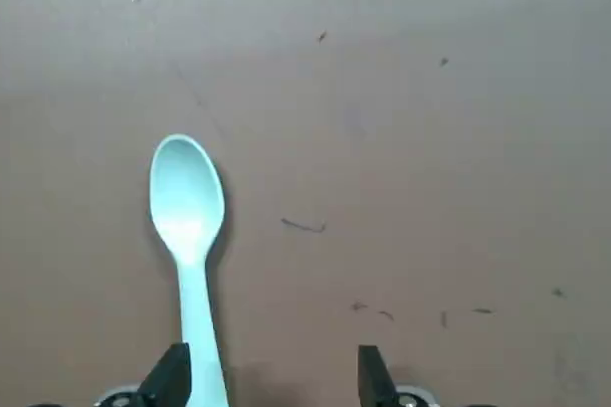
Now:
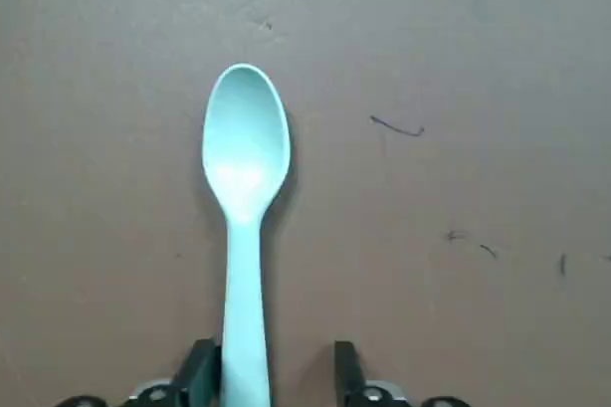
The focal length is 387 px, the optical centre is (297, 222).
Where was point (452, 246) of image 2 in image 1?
[357, 313]
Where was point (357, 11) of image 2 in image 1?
[261, 136]
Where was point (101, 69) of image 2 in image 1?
[54, 198]
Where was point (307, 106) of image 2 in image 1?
[230, 215]
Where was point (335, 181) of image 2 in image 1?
[260, 272]
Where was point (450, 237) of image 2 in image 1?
[355, 307]
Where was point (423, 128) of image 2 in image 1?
[324, 226]
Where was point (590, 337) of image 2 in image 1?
[470, 371]
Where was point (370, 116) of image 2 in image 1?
[282, 219]
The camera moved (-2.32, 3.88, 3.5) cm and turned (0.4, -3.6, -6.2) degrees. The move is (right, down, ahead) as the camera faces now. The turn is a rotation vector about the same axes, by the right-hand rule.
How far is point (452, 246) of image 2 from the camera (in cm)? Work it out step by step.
Match in image 1: (357, 313)
Lens distortion: small
Without the rotation = (357, 313) rotated by (-0.4, 3.6, 6.2) degrees = (372, 324)
Shift in x = 372 − 452 = -80 px
Pixels from centre = 372 − 297 = 75 px
Depth = (focal length × move right − pixels from centre × move ahead) ÷ shift = (387 × (-2.32) − 75 × 3.5) ÷ (-80) = (-897.84 − 262.5) ÷ (-80) = -1160.34 ÷ (-80) = 14.5 cm
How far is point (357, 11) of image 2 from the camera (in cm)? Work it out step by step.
Match in image 1: (261, 136)
Lens distortion: small
Without the rotation = (261, 136) rotated by (-0.4, 3.6, 6.2) degrees = (295, 137)
Shift in y = 137 − 11 = 126 px
Pixels from centre = 137 − 222 = -85 px
Depth = (focal length × move down − pixels from centre × move ahead) ÷ shift = (387 × 3.88 − (-85) × 3.5) ÷ 126 = (1501.56 − (-297.5)) ÷ 126 = 1799.06 ÷ 126 = 14.3 cm
